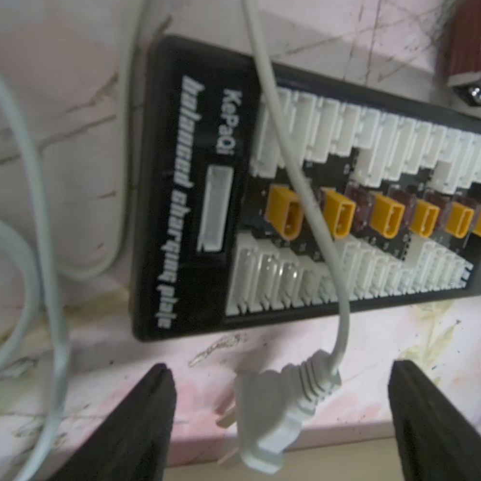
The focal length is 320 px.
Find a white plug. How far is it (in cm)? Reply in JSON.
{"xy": [277, 399], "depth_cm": 10.7}
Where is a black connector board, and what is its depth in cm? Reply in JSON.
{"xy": [428, 171], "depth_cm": 10.9}
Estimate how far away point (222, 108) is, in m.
0.071
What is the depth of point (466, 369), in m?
0.205
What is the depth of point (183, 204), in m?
0.074
